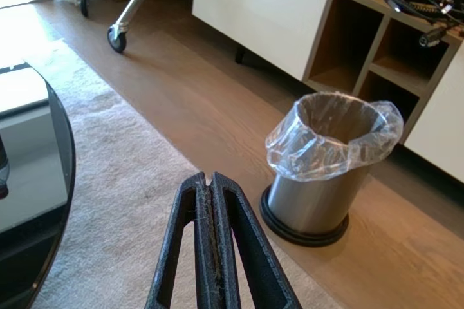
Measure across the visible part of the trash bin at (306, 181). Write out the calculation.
Physical span ≈ 37.1 cm
Opposite edges: (275, 233), (357, 98)
Span in the image = √((357 - 275)² + (233 - 98)²) = 158 px
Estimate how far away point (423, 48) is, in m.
1.18
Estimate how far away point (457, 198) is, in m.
1.19
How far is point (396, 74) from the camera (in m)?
1.11
